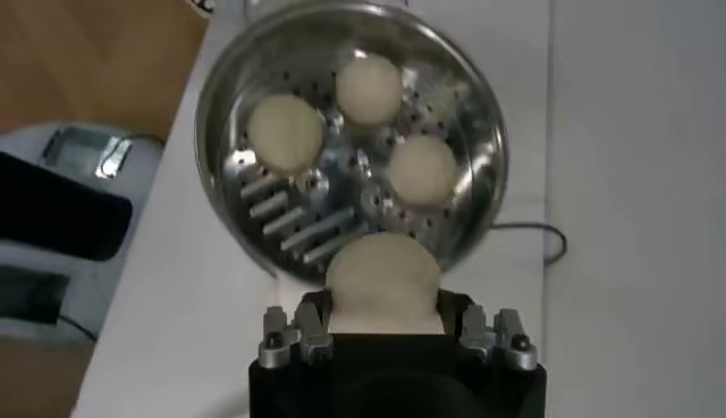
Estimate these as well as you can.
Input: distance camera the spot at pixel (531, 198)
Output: 23.8in.
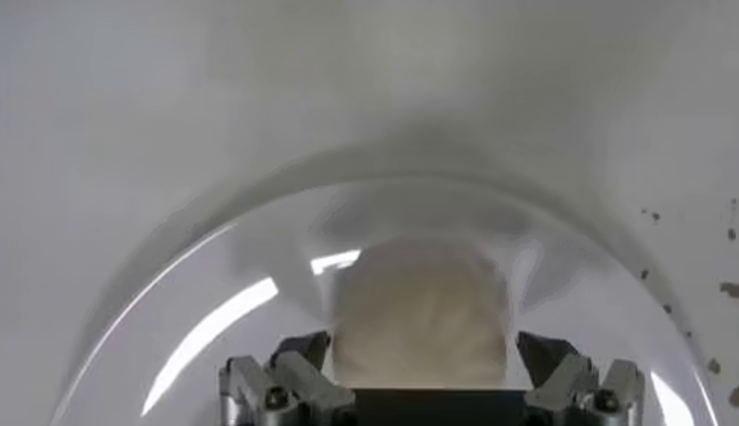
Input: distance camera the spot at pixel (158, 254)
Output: 9.6in.
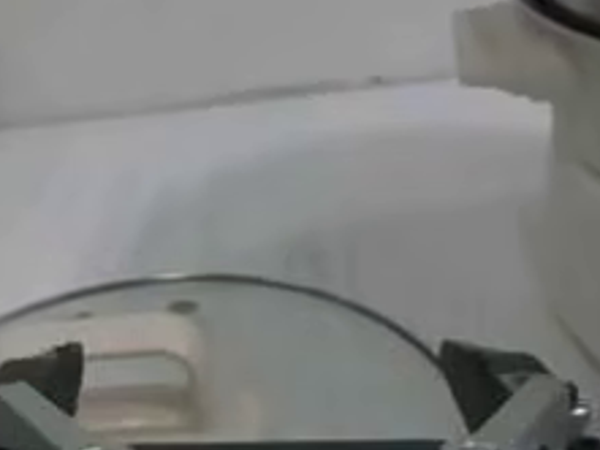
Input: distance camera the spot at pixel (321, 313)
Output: 16.9in.
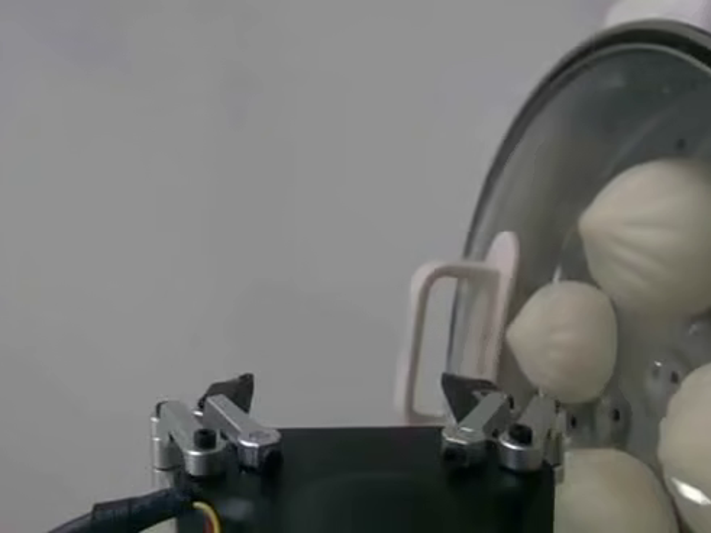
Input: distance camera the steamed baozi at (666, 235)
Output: 8.5in.
